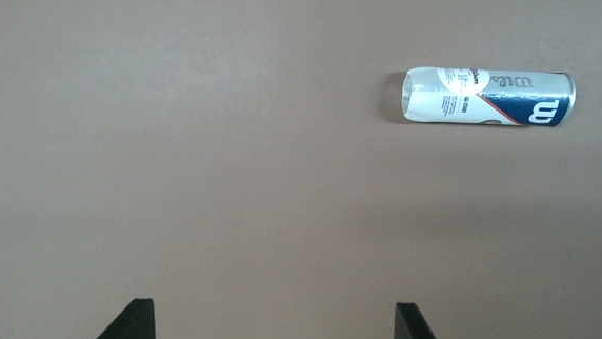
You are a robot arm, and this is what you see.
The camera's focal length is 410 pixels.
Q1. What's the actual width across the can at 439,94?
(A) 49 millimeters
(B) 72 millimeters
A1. B

